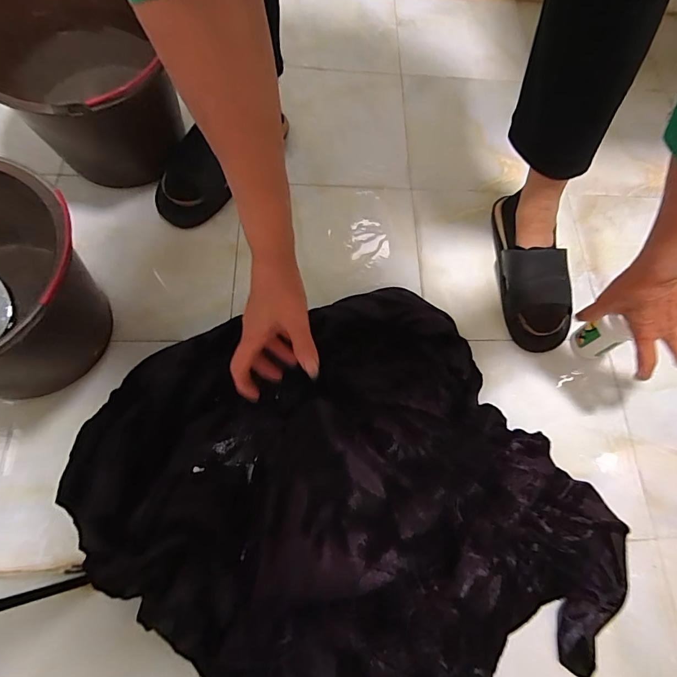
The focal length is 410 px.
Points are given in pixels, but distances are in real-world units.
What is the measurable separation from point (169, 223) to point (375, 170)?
37.8 centimetres

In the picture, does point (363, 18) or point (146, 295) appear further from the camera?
point (363, 18)

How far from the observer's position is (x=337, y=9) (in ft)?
3.070

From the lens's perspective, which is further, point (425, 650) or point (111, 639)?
point (111, 639)

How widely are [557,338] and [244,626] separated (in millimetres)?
575

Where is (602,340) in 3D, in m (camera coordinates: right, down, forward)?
(0.391, 0.003, 0.565)

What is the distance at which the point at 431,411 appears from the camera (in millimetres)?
506

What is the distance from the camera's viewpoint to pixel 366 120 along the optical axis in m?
0.836

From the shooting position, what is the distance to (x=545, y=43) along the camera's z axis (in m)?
0.464

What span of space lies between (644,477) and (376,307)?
1.534ft

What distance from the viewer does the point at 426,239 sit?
2.283 ft

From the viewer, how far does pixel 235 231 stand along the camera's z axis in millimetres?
697

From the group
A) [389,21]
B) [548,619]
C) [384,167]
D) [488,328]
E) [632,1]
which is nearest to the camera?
[632,1]

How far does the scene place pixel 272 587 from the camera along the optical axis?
1.363ft

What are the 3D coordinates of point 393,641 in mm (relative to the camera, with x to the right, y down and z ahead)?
(58, 310, 401)

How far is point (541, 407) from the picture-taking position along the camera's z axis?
0.587 meters

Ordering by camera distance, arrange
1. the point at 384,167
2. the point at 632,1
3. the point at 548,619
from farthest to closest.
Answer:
the point at 384,167 > the point at 548,619 > the point at 632,1

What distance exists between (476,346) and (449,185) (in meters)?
0.322

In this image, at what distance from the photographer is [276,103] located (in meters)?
0.359

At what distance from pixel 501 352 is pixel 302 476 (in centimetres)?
37.3

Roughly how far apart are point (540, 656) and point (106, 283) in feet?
2.562

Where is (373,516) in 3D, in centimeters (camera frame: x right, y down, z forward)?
(3.9, 18.8, 41.8)

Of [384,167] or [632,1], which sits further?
[384,167]
